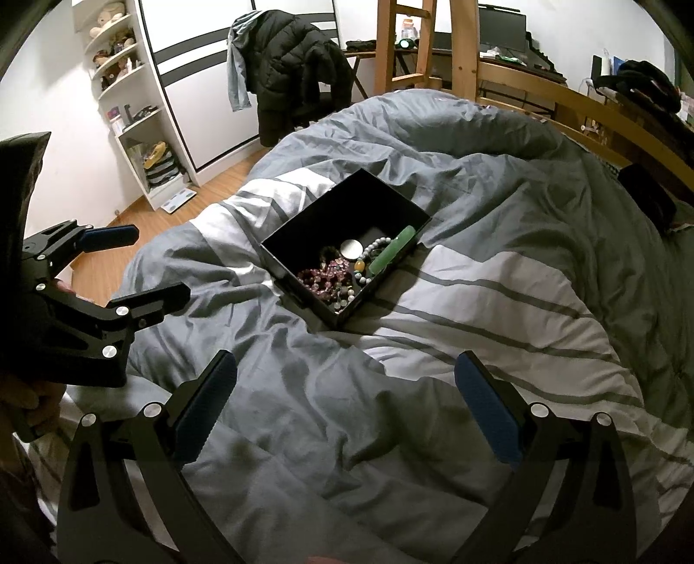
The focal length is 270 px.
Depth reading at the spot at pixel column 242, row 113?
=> About 68.4 inches.
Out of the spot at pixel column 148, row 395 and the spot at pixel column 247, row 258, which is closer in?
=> The closer one is the spot at pixel column 148, row 395.
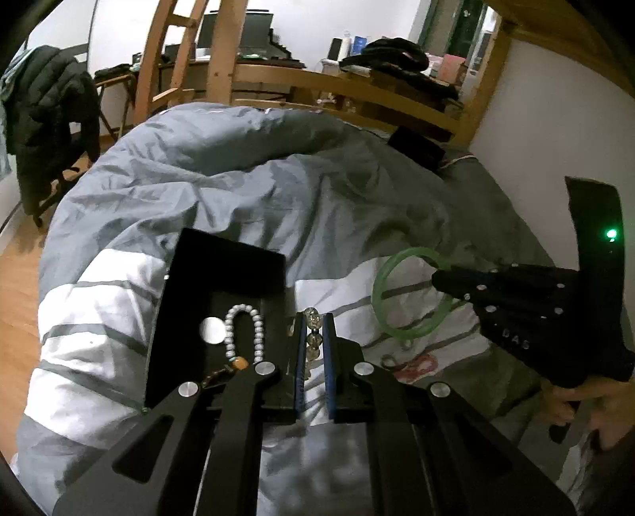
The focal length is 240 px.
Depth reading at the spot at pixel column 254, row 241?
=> About 12.1 inches.
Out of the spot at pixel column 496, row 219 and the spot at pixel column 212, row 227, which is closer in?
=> The closer one is the spot at pixel column 212, row 227.
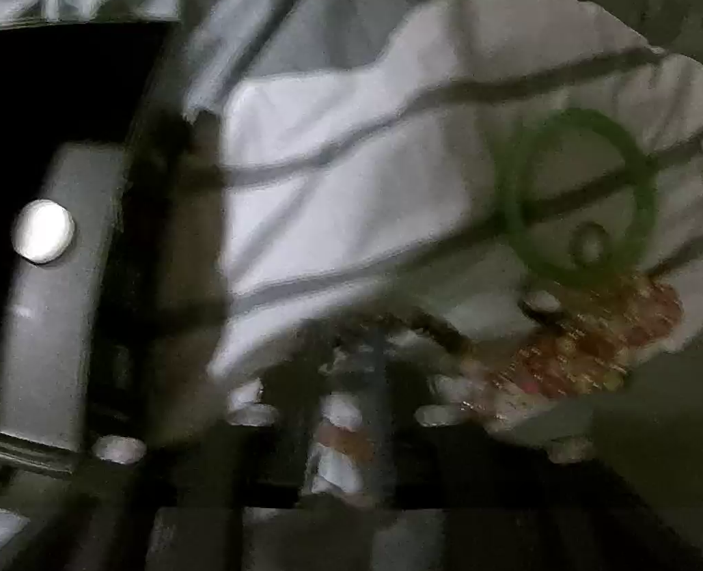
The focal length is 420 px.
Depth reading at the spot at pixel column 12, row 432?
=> About 4.6 inches.
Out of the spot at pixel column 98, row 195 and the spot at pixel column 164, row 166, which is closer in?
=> The closer one is the spot at pixel column 164, row 166.
